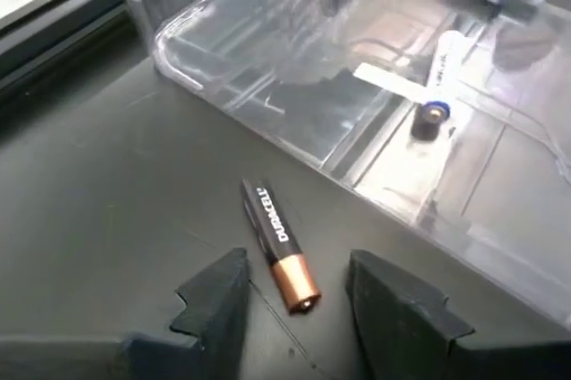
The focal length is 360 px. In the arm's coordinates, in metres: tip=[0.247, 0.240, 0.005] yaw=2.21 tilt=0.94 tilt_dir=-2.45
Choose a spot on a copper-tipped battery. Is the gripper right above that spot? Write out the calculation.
Copper-tipped battery: pixel (280, 248)
Where the gripper would land: (299, 267)
Offset right in the picture ≈ -0.005 m
Offset up in the picture ≈ 0.003 m
Picture right, in the arm's axes = (cos(yaw), sin(yaw)) = (cos(2.21), sin(2.21)) = (-0.597, 0.803)
Picture up, in the arm's axes = (-sin(yaw), cos(yaw)) = (-0.803, -0.597)
Move = offset right · picture right + offset up · picture up = -0.005 · (-0.597, 0.803) + 0.003 · (-0.803, -0.597) = (0.001, -0.006) m
Goal = tip + move = (0.247, 0.240) + (0.001, -0.006) = (0.248, 0.234) m
Length of the move = √(0.001² + (-0.006)²) = 0.006 m
Lined up (within 0.02 m)? 0.006 < 0.02, so yes
